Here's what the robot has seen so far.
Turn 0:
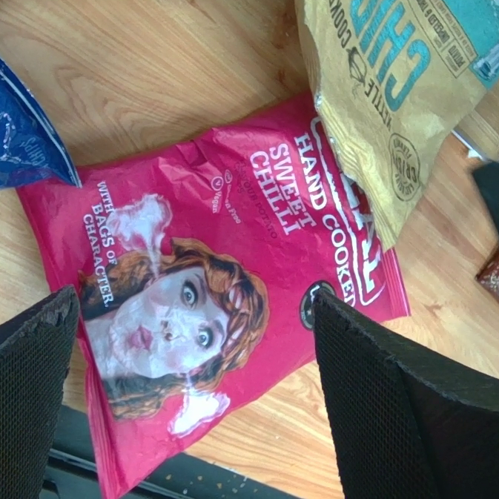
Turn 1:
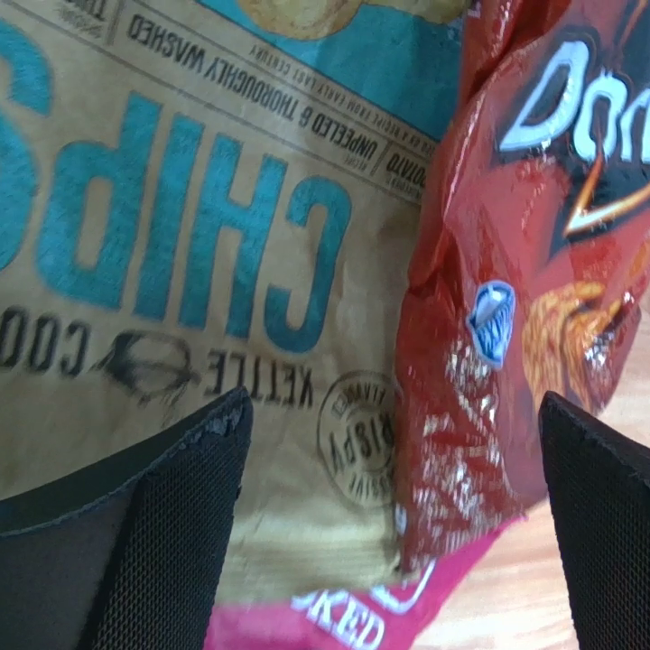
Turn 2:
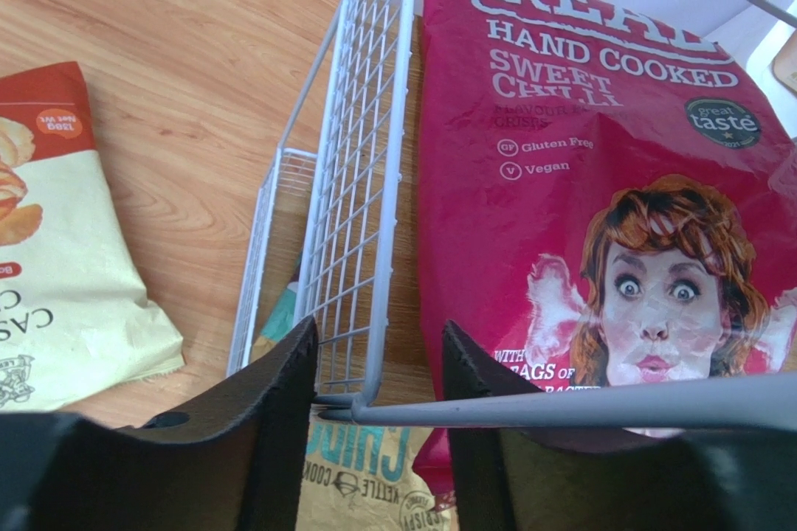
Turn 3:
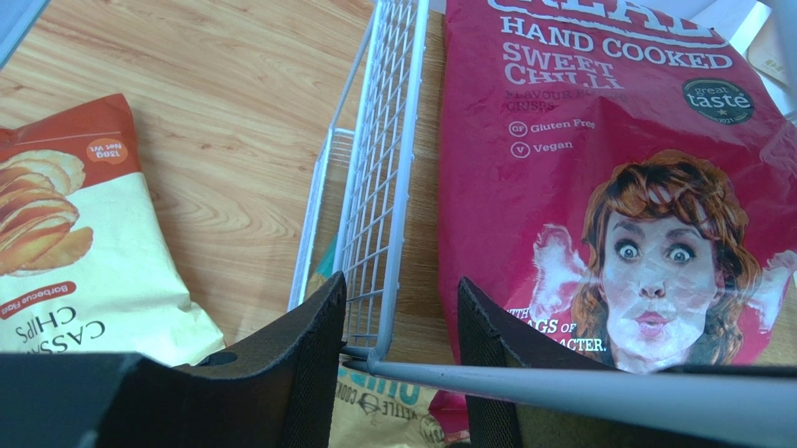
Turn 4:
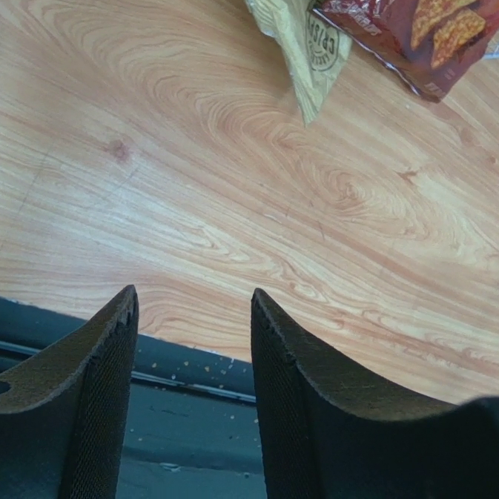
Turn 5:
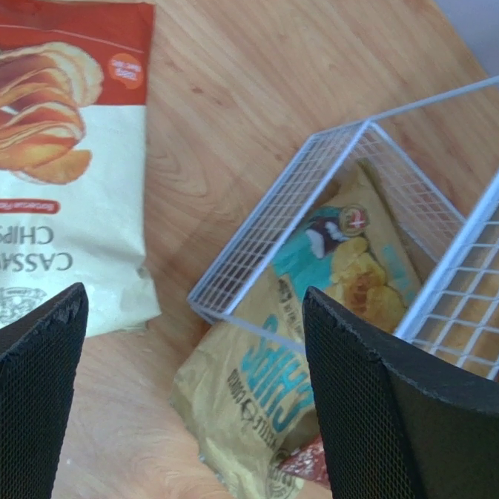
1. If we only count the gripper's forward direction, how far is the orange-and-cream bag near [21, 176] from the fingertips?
139 millimeters.
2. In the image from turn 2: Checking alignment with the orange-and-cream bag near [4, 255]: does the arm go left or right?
Left.
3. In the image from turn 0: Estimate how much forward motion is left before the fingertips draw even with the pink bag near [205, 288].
71 millimeters.
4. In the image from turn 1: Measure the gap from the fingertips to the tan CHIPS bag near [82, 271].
80 millimeters.
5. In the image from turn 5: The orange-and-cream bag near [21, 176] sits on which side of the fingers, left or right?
Left.
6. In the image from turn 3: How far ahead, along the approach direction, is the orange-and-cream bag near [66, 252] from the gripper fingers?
81 millimeters.
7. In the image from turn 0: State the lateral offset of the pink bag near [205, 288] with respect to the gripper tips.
5 millimeters to the right.
